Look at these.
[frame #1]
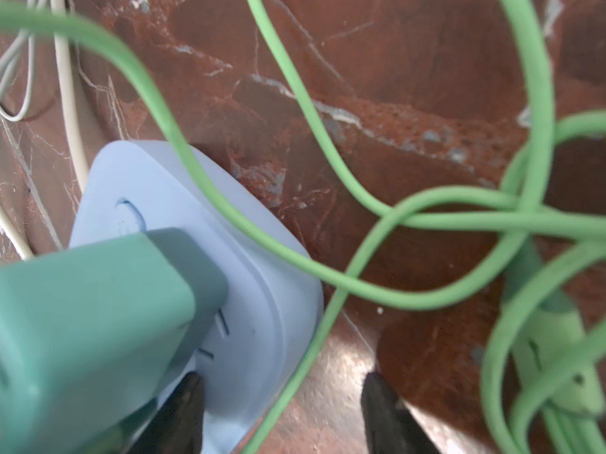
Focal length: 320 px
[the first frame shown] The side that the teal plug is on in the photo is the left.
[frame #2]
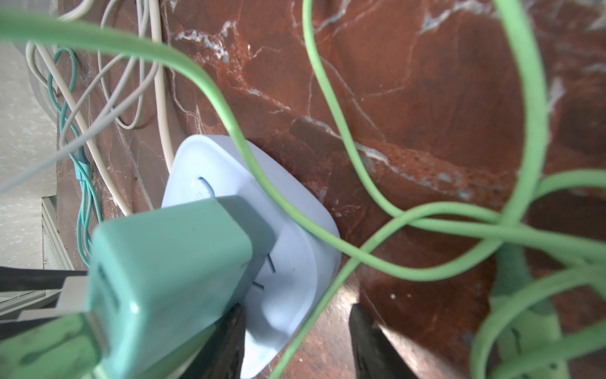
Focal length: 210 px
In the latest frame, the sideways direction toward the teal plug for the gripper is left.
